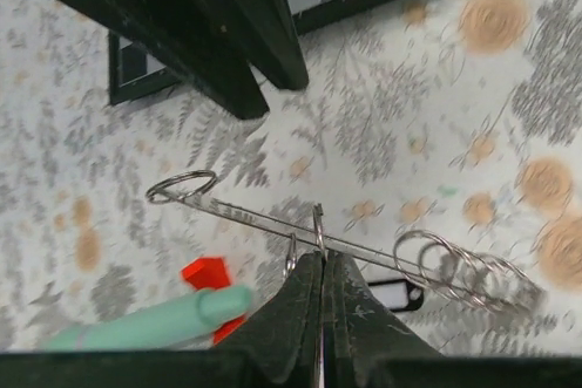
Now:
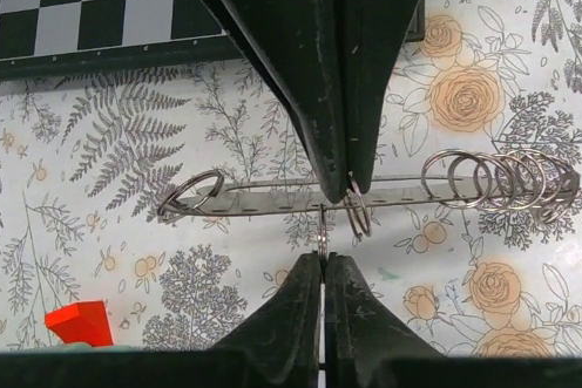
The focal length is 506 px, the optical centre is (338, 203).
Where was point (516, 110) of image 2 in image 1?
[544, 18]
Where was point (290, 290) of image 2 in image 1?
on the gripper
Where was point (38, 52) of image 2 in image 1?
[149, 70]
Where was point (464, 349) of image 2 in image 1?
[523, 247]
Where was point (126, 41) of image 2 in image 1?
hidden
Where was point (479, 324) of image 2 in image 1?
[535, 219]
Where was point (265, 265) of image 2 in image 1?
[343, 203]
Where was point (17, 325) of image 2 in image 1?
[165, 287]
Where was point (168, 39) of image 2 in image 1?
hidden
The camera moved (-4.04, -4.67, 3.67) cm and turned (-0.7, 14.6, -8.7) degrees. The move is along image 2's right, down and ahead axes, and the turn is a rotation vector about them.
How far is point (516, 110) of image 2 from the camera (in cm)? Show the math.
In image 1: (544, 18)
Lens distortion: small
Corrected for the turn = (544, 18) rotated by (0.7, -14.6, 8.7) degrees = (430, 46)
Parallax in x = 430 - 516 = -86 px
Pixels from centre = 430 - 338 = 92 px
Depth = (focal length · move right - pixels from centre · move ahead) / parallax = (506 · (-4.04) - 92 · 3.67) / (-86) = (-2044.24 - 337.64) / (-86) = -2381.88 / (-86) = 27.7 cm
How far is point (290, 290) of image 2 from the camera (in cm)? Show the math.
In image 1: it moves with the camera, so can't triangulate
Depth by eye ≈ 11.0 cm
